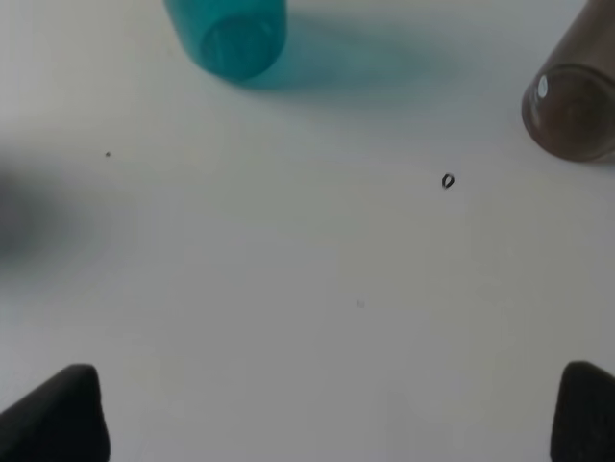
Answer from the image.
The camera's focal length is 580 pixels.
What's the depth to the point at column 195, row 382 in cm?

That's 31.6 centimeters.

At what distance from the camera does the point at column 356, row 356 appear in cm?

32.3 centimeters or so.

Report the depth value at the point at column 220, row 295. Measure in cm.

Maybe 33.2 centimeters.

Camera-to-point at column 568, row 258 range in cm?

The depth is 34.5 centimeters.

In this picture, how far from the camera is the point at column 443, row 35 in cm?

About 38.0 centimeters.

